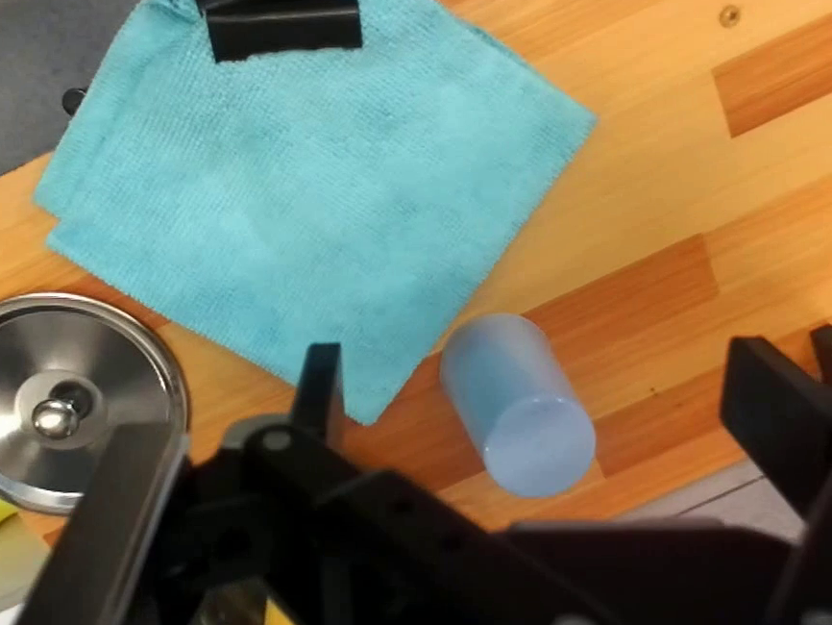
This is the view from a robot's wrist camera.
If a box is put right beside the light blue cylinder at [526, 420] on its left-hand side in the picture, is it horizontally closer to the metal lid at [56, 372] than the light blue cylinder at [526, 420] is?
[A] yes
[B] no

A

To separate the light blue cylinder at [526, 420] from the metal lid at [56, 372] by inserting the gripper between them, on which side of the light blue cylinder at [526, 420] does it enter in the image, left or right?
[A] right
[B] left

B

